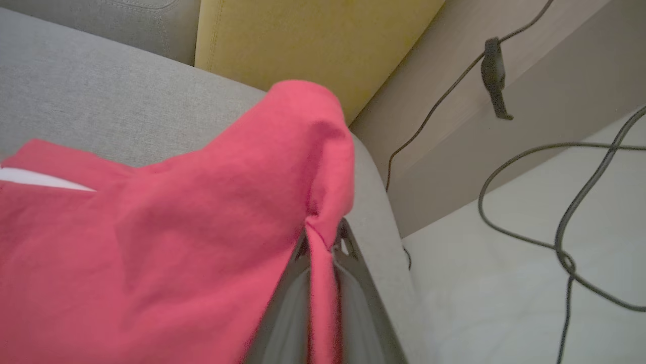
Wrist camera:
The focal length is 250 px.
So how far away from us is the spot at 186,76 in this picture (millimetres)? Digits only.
257

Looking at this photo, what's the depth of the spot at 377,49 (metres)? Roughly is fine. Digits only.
0.40

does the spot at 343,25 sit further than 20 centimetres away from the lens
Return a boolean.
True

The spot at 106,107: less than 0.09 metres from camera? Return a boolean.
False

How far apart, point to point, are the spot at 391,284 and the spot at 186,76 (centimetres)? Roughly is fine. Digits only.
31

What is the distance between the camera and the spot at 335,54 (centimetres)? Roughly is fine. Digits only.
39

